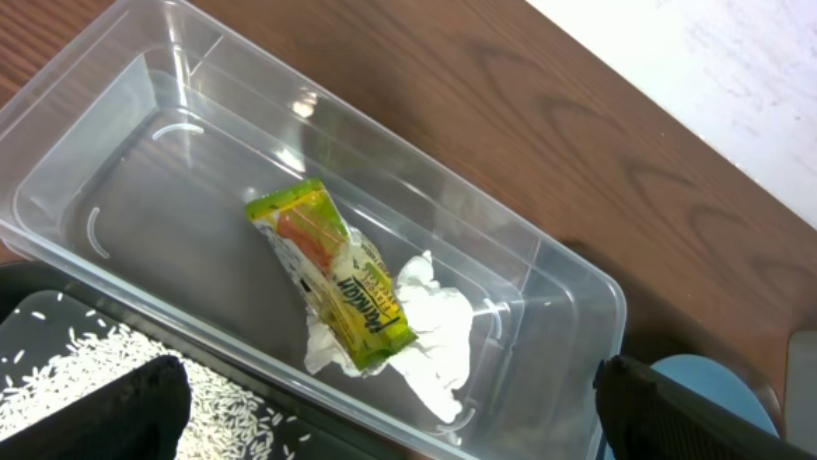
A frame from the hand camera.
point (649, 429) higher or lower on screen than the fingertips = lower
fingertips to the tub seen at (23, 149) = 16 cm left; 1 cm up; 12 cm forward
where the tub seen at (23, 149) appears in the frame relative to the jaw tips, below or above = above
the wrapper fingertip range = 19 cm
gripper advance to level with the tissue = 16 cm
